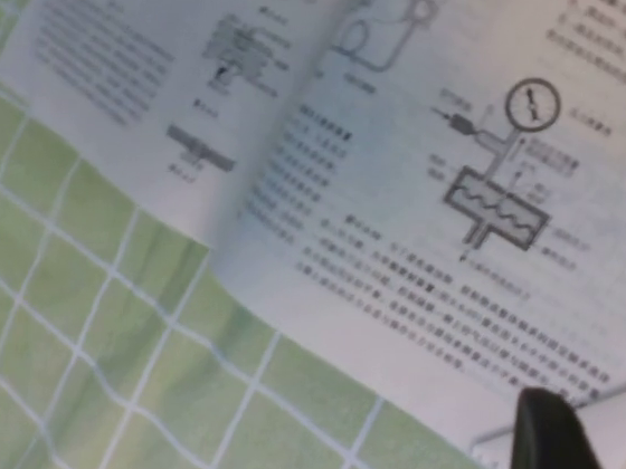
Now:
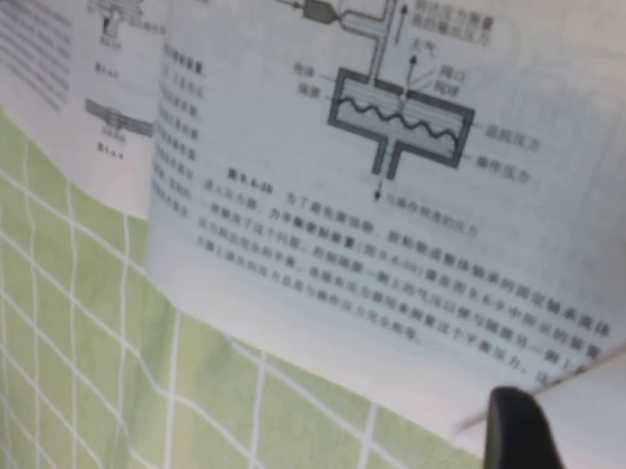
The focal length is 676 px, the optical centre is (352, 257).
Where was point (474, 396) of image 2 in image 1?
[497, 416]
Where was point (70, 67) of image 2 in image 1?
[156, 95]
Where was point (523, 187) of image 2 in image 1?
[570, 273]
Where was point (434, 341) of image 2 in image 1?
[474, 371]
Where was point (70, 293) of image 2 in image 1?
[17, 293]
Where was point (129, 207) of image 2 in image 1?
[184, 222]
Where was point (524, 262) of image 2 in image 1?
[560, 324]
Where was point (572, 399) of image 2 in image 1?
hidden
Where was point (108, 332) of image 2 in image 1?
[60, 337]
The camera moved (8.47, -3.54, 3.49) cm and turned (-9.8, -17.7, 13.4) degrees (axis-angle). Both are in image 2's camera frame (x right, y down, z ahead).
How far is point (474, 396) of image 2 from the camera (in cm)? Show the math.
In image 1: (497, 416)
Lens distortion: small
With the camera's turn undone = (497, 416) rotated by (9.8, 17.7, -13.4) degrees = (756, 243)
Disparity in x = 756 - 474 = 282 px
Pixels from centre = 756 - 352 = 404 px
Depth = (focal length * move right - pixels from centre * move ahead) / disparity = (676 * 8.47 - 404 * 3.49) / 282 = (5725.72 - 1409.96) / 282 = 4315.76 / 282 = 15.3 cm
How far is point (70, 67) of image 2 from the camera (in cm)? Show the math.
In image 1: (156, 95)
Lens distortion: small
With the camera's turn undone = (156, 95) rotated by (9.8, 17.7, -13.4) degrees = (319, 5)
Disparity in x = 319 - 70 = 249 px
Pixels from centre = 319 - 352 = -33 px
Depth = (focal length * move right - pixels from centre * move ahead) / disparity = (676 * 8.47 - (-33) * 3.49) / 249 = (5725.72 - (-115.17)) / 249 = 5840.89 / 249 = 23.5 cm
